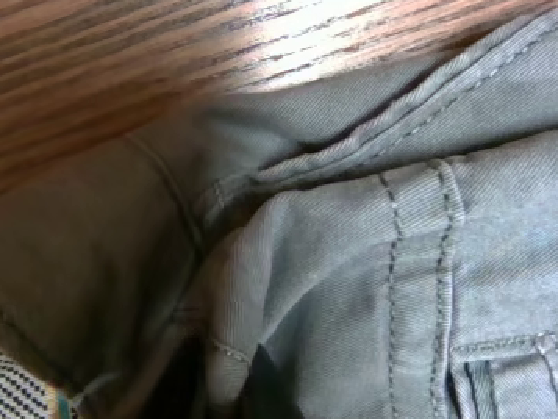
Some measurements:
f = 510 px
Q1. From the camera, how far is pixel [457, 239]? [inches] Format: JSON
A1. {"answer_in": 4.2}

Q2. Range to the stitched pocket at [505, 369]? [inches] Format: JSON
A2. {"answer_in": 4.7}

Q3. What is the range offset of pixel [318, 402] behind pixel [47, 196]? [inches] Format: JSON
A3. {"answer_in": 1.0}

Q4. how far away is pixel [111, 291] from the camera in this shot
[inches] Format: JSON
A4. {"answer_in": 3.7}

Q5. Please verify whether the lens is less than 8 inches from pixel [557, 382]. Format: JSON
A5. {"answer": true}

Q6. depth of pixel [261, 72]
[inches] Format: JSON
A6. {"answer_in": 3.7}

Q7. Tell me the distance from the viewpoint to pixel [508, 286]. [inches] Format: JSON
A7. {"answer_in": 4.5}

